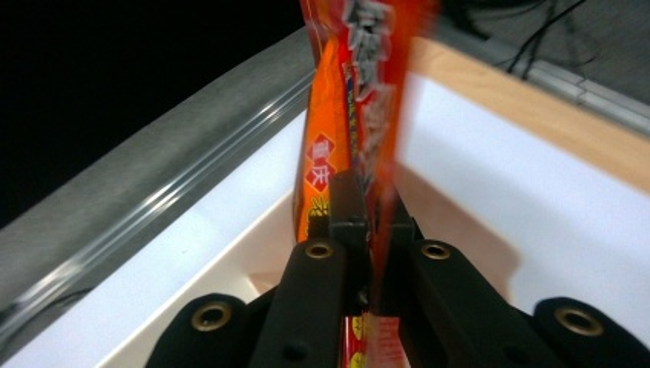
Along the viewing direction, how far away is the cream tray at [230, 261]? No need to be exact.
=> About 21 cm
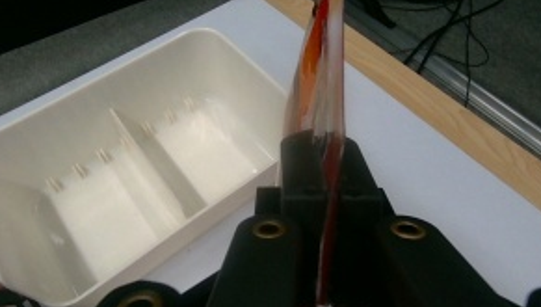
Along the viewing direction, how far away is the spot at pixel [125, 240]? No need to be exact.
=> About 36 cm
